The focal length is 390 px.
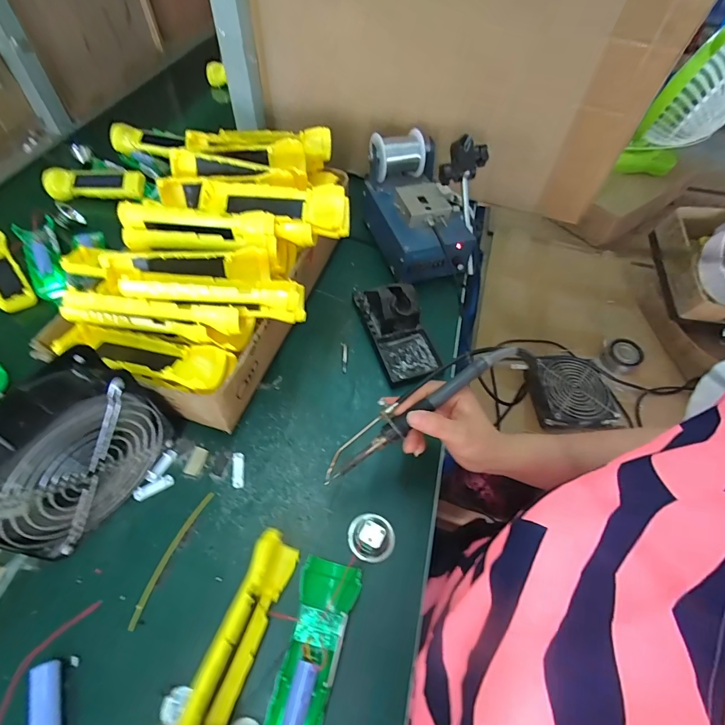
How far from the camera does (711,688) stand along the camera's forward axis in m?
0.15

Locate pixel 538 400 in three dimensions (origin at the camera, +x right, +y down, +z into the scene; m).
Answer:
(0.305, 0.067, 0.679)

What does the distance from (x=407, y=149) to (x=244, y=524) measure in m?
0.57

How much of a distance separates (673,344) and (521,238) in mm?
379

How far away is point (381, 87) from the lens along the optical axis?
62.7 centimetres

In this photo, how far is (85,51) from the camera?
885 mm

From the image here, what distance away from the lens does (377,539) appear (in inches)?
14.75

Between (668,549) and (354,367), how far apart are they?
364 mm

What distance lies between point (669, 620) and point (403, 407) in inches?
9.08

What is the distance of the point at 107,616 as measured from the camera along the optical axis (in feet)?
1.14

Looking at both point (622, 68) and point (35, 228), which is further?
point (35, 228)

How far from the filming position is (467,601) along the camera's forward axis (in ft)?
0.88

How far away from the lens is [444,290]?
0.62 m

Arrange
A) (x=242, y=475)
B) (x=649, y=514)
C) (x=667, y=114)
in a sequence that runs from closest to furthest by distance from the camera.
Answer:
(x=649, y=514)
(x=242, y=475)
(x=667, y=114)

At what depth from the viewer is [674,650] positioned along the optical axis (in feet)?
0.55

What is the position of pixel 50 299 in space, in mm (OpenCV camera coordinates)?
(-447, -90, 561)

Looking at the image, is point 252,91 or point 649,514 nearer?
point 649,514

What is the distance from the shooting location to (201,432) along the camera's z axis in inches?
17.60

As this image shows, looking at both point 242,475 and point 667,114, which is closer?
point 242,475

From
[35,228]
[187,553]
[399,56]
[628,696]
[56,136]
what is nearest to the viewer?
[628,696]

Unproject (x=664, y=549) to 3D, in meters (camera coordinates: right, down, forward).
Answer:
(0.153, 0.095, 0.199)

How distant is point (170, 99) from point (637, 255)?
1.37m

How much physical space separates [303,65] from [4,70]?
56.9 centimetres
